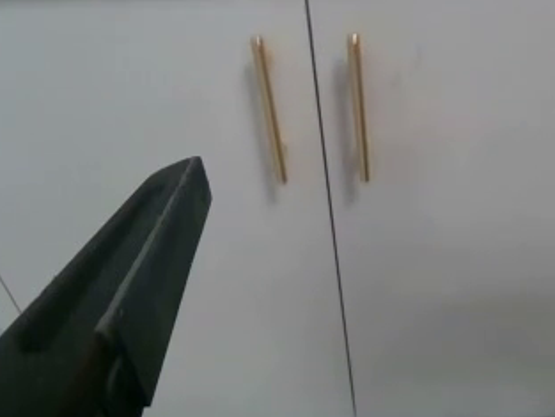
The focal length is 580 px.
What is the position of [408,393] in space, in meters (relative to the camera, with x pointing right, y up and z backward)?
(0.186, -0.263, -0.808)

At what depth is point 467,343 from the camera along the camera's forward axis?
72.4 cm

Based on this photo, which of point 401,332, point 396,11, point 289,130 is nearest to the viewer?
point 396,11

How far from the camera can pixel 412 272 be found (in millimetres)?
651

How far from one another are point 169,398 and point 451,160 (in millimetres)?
543

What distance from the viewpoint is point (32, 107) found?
0.567 metres

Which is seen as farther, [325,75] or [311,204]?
[311,204]

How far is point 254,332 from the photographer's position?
0.747 m

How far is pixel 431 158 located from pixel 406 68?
0.331 feet

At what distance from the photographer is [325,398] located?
831mm

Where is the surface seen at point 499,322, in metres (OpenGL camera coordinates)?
(0.277, -0.143, -0.693)

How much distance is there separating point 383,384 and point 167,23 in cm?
55.2

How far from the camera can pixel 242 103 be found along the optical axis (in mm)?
538

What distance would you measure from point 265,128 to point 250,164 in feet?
0.146

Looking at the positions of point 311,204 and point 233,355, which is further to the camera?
point 233,355

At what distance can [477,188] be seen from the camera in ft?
1.864

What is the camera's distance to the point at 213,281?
0.693 metres

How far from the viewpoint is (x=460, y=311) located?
688 millimetres

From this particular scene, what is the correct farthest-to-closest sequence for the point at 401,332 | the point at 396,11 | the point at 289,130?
the point at 401,332
the point at 289,130
the point at 396,11

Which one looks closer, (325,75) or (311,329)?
(325,75)

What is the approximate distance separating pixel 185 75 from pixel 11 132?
18.2 cm

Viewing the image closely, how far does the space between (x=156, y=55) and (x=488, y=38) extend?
11.17 inches

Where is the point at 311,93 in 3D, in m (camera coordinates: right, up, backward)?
(0.031, 0.104, -0.522)
